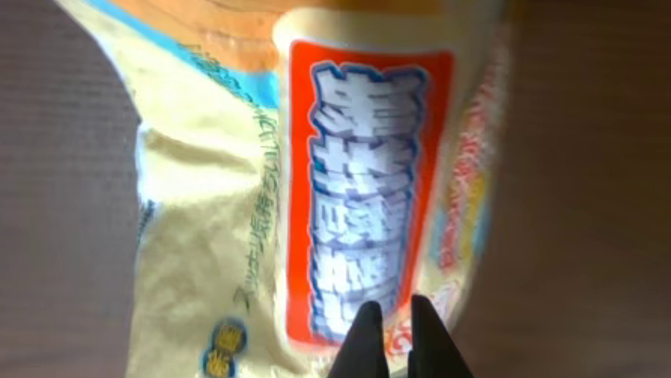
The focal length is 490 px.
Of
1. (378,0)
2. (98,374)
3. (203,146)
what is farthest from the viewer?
(98,374)

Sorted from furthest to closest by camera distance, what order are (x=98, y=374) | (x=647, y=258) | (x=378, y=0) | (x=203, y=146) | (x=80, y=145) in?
(x=98, y=374), (x=647, y=258), (x=80, y=145), (x=203, y=146), (x=378, y=0)

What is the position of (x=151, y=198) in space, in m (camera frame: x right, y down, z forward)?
(-0.057, 0.003, 0.159)

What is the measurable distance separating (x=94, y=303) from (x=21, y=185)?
0.188 ft

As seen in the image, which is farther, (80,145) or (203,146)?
(80,145)

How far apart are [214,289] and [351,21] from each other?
93 millimetres

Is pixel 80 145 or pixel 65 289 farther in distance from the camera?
pixel 65 289

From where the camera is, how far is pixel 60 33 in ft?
0.485

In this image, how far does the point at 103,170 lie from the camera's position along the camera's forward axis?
17.4 cm

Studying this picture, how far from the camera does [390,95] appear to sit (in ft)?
0.352

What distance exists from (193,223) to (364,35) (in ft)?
0.281

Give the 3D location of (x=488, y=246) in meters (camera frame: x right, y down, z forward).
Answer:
(0.061, 0.023, 0.192)

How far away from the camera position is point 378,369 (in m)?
0.068

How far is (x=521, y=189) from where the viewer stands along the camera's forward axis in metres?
0.176

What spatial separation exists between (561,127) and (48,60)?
0.166m

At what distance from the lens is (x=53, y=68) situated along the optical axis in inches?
6.06

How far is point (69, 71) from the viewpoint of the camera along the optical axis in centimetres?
15.4

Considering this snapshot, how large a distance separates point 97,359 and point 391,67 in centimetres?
19.6

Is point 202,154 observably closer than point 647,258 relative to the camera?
Yes

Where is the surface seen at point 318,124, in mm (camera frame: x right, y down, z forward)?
(-4, -15, 113)

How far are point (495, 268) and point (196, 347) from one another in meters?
0.117

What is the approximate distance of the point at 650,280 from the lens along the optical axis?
0.664 feet

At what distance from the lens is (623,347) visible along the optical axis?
226 millimetres
